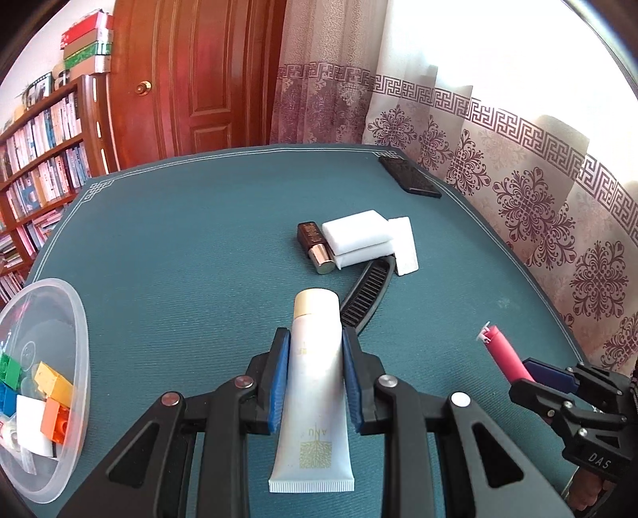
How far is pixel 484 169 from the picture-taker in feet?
1.108

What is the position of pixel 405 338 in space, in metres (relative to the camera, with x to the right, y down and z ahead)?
(0.077, 0.055, 0.192)

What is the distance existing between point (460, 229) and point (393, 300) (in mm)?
206

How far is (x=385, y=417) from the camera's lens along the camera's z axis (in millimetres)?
66

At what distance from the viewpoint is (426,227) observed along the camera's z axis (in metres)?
0.311

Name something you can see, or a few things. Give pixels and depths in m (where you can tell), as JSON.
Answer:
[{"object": "clear bowl", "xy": [82, 359]}, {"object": "black comb", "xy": [361, 295], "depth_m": 0.202}, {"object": "white cream tube", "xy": [313, 383], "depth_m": 0.096}, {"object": "brown lipstick", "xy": [317, 247], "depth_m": 0.231}, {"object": "teal table mat", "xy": [180, 239], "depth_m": 0.246}]

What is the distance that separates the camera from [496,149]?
0.297m

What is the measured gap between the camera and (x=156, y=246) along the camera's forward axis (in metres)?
0.235

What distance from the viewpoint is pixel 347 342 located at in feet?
0.354

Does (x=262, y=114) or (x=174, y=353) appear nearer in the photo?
(x=174, y=353)

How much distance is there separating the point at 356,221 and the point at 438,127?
1.275 ft

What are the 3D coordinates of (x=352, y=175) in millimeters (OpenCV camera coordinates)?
(66, -170, 400)

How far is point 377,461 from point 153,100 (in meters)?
1.284

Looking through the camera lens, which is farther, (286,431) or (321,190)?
(321,190)

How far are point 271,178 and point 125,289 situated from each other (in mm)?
265

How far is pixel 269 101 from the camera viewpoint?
91.5 centimetres

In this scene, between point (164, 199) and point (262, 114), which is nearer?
point (164, 199)

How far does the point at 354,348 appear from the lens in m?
0.102
